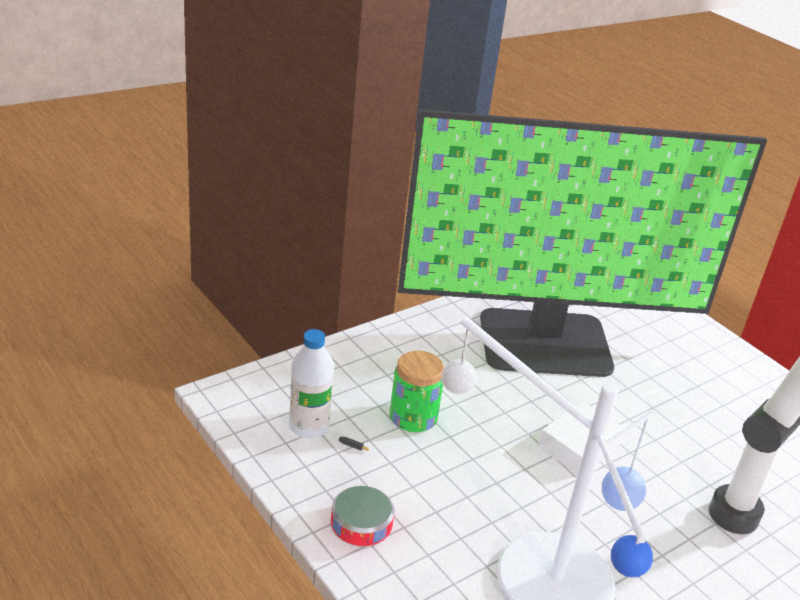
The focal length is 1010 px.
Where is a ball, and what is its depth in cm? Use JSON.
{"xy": [458, 377], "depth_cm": 120.9}
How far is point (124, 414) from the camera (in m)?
2.783
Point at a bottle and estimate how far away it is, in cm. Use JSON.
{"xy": [311, 387], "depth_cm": 144.8}
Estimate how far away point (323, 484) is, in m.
1.430
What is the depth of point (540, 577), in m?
1.314
